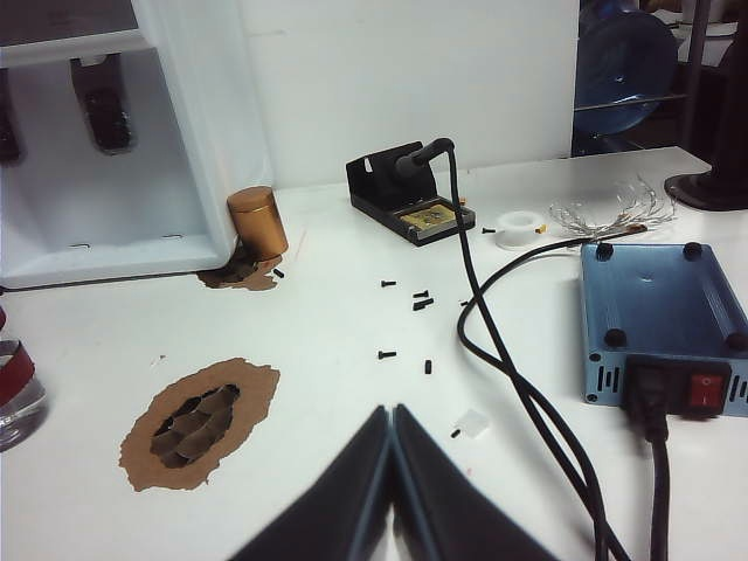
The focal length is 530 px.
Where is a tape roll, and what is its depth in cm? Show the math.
Location: (516, 227)
Opposite edges: (497, 229), (537, 229)
Span in pixels = 537 - 497 = 40 px
Actual span ≈ 3.9 cm
Depth = focal length * actual span / span in pixels = 530 * 3.9 / 40 = 51.7 cm
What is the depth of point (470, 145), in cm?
76.1
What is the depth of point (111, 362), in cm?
43.2
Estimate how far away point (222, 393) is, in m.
0.38
